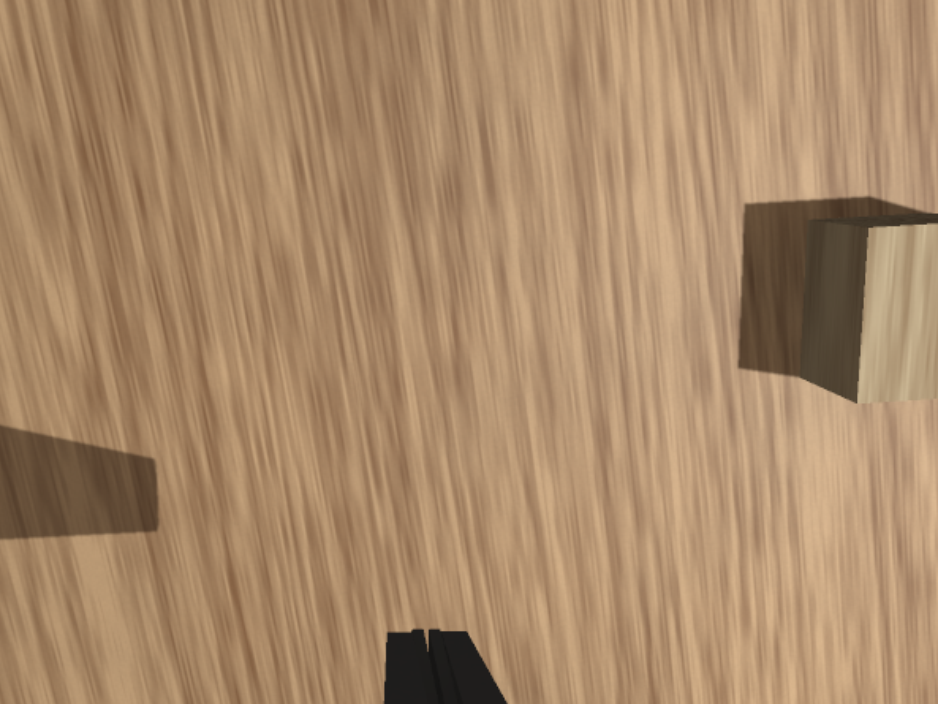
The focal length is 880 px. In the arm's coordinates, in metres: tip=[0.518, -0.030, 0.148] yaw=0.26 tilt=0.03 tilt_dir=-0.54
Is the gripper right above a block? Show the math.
Block: pixel (900, 306)
Where the gripper would land: (388, 509)
Gap right in the image ≈ 0.095 m
Gap up in the image ≈ 0.047 m
Image right, in the arm's axes = (cos(yaw), sin(yaw)) = (cos(0.26), sin(0.26)) = (0.966, 0.257)
Image up, in the arm's axes = (-sin(yaw), cos(yaw)) = (-0.257, 0.966)
Move = gap right × image right + gap up × image up = 0.095 × (0.966, 0.257) + 0.047 × (-0.257, 0.966) = (0.080, 0.070) m
New position = tip + move = (0.518, -0.030) + (0.080, 0.070) = (0.598, 0.040) m
Distance to move = √(0.080² + 0.070²) = 0.106 m
Lined up (within 0.02 m)? 0.106 ≥ 0.02, so no
